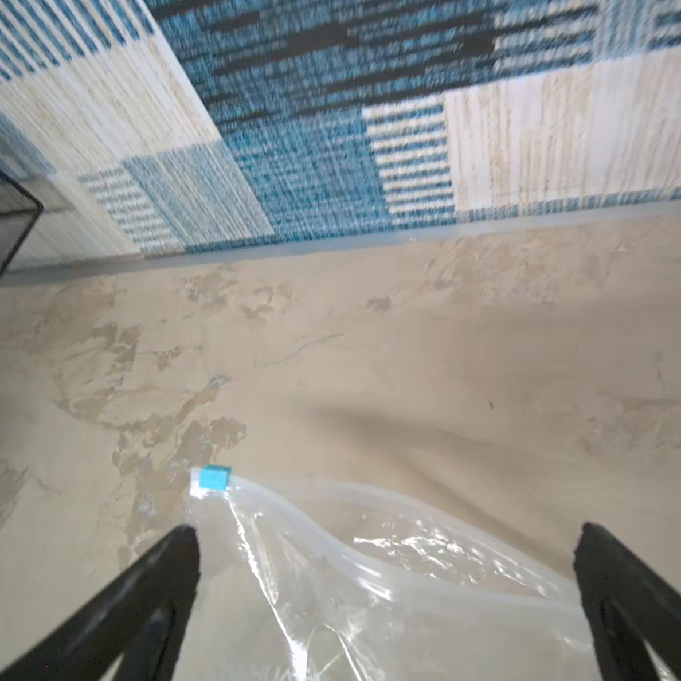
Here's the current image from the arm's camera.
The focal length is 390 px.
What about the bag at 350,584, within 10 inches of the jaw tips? Yes.
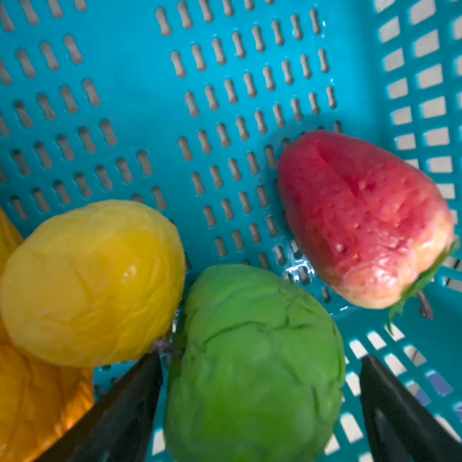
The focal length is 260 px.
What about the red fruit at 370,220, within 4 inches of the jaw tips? Yes.
